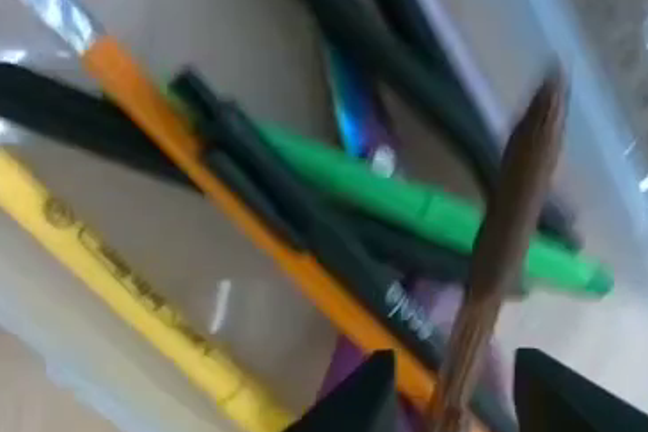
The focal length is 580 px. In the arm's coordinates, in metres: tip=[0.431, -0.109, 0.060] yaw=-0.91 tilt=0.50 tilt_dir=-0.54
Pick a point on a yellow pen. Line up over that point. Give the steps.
Yellow pen: pixel (109, 260)
Spot straight below the gripper: (447, 371)
Gap right in the picture ≈ -0.059 m
Gap up in the picture ≈ 0.020 m
Picture right, in the arm's axes = (cos(yaw), sin(yaw)) = (cos(-0.91), sin(-0.91)) = (0.614, -0.790)
Picture up, in the arm's axes = (-sin(yaw), cos(yaw)) = (0.790, 0.614)
Move = gap right · picture right + gap up · picture up = -0.059 · (0.614, -0.790) + 0.020 · (0.790, 0.614) = (-0.020, 0.059) m
Goal = tip + move = (0.431, -0.109) + (-0.020, 0.059) = (0.411, -0.050) m
Length of the move = √((-0.020)² + 0.059²) = 0.062 m
Lined up to begin with (within 0.02 m)? 0.062 ≥ 0.02, so no
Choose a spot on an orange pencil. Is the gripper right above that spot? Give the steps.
Orange pencil: pixel (203, 160)
Spot straight below the gripper: (447, 371)
Gap right in the picture ≈ -0.039 m
Gap up in the picture ≈ 0.041 m
Picture right, in the arm's axes = (cos(yaw), sin(yaw)) = (cos(-0.91), sin(-0.91)) = (0.614, -0.790)
Picture up, in the arm's axes = (-sin(yaw), cos(yaw)) = (0.790, 0.614)
Move = gap right · picture right + gap up · picture up = -0.039 · (0.614, -0.790) + 0.041 · (0.790, 0.614) = (0.008, 0.056) m
Goal = tip + move = (0.431, -0.109) + (0.008, 0.056) = (0.439, -0.053) m
Length of the move = √(0.008² + 0.056²) = 0.057 m
Lined up (within 0.02 m)? 0.057 ≥ 0.02, so no
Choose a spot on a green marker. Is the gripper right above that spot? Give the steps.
Green marker: pixel (434, 205)
Spot straight below the gripper: (447, 371)
Gap right in the picture ≈ 0.017 m, ignoring height (the point only appears left of the landing spot because of the viewpoint)
Gap up in the picture ≈ 0.031 m
Picture right, in the arm's axes = (cos(yaw), sin(yaw)) = (cos(-0.91), sin(-0.91)) = (0.614, -0.790)
Picture up, in the arm's axes = (-sin(yaw), cos(yaw)) = (0.790, 0.614)
Move = gap right · picture right + gap up · picture up = 0.017 · (0.614, -0.790) + 0.031 · (0.790, 0.614) = (0.035, 0.006) m
Goal = tip + move = (0.431, -0.109) + (0.035, 0.006) = (0.466, -0.103) m
Length of the move = √(0.035² + 0.006²) = 0.036 m
Lined up (within 0.02 m)? 0.036 ≥ 0.02, so no
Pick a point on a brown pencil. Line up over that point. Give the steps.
Brown pencil: pixel (485, 269)
Spot straight below the gripper: (447, 371)
Gap right in the picture ≈ 0.004 m
Gap up in the picture ≈ 0.022 m
Picture right, in the arm's axes = (cos(yaw), sin(yaw)) = (cos(-0.91), sin(-0.91)) = (0.614, -0.790)
Picture up, in the arm's axes = (-sin(yaw), cos(yaw)) = (0.790, 0.614)
Move = gap right · picture right + gap up · picture up = 0.004 · (0.614, -0.790) + 0.022 · (0.790, 0.614) = (0.020, 0.010) m
Goal = tip + move = (0.431, -0.109) + (0.020, 0.010) = (0.451, -0.099) m
Length of the move = √(0.020² + 0.010²) = 0.022 m
Lined up to begin with (within 0.02 m)? 0.022 ≥ 0.02, so no
